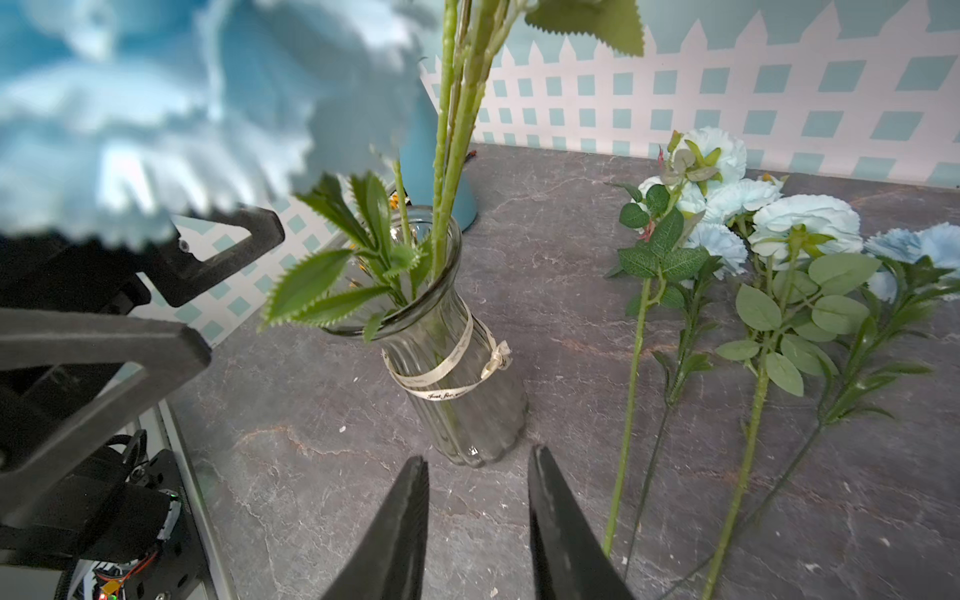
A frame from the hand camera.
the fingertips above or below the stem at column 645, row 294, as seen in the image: below
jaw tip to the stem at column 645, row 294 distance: 30.4cm
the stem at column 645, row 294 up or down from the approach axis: down
